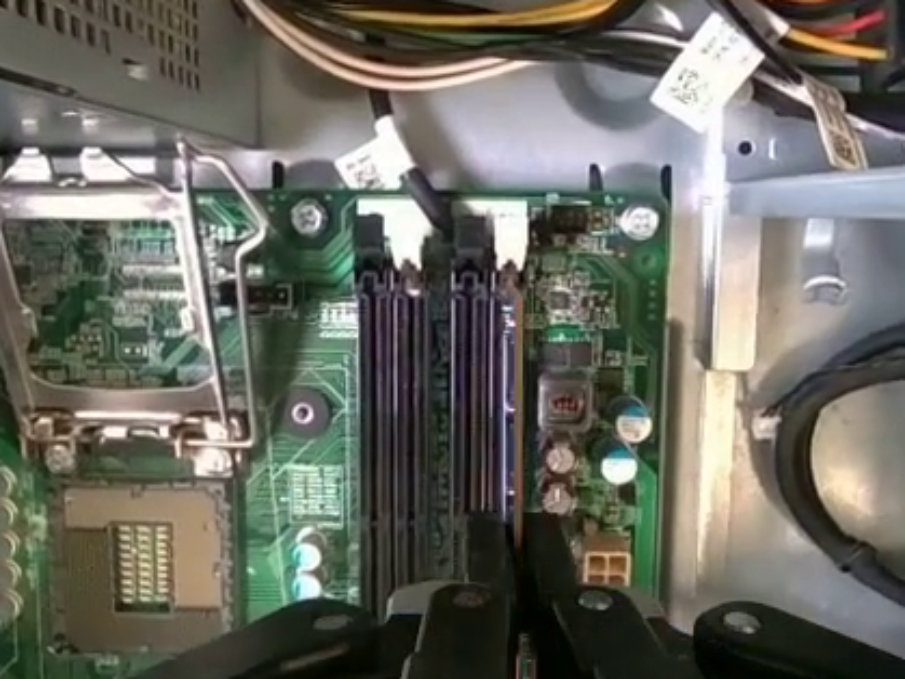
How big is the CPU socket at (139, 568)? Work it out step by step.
True size ≈ 4.0 cm
Opposite edges: (55, 568), (230, 568)
Size in the image = 230 - 55 = 175 px
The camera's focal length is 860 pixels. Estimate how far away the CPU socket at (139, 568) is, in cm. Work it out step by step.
Distance = focal length * true size / size in the image = 860 * 4.0 / 175 = 19.7 cm
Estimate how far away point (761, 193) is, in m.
0.163
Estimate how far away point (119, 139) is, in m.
0.145
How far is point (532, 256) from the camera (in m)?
0.182
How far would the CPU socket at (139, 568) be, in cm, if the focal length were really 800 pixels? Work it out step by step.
Distance = focal length * true size / size in the image = 800 * 4.0 / 175 = 18.3 cm
